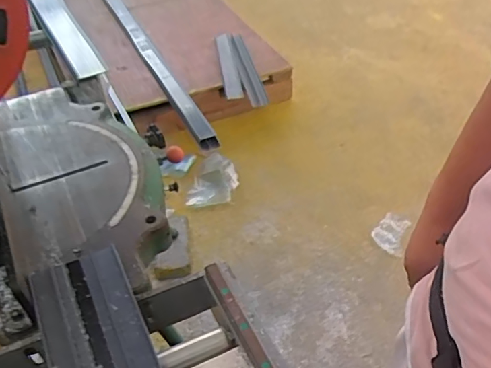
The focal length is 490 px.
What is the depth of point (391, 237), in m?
1.764
